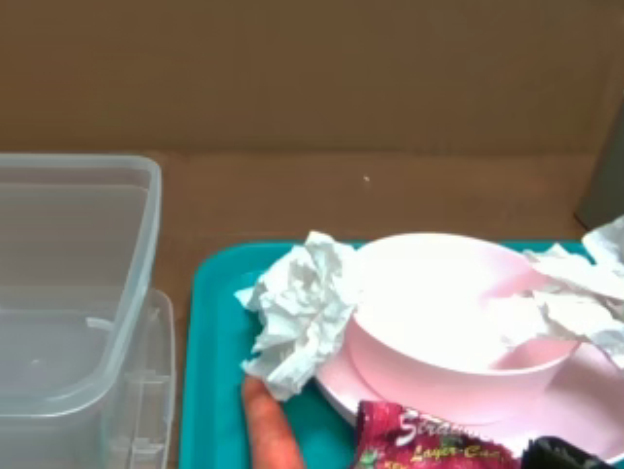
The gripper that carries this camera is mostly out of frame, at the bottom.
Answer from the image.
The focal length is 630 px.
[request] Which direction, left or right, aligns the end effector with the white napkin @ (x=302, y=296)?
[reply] Right.
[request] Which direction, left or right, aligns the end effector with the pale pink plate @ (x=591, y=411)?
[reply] Right.
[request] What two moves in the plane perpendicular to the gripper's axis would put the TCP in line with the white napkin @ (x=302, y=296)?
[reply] 39 mm to the right, then 83 mm down.
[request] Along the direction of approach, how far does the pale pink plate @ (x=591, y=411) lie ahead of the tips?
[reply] About 169 mm.
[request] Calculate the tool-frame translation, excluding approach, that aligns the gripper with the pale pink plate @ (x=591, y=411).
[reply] 183 mm to the right, then 140 mm down.
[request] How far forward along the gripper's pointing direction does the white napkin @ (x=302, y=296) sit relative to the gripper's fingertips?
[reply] About 183 mm.
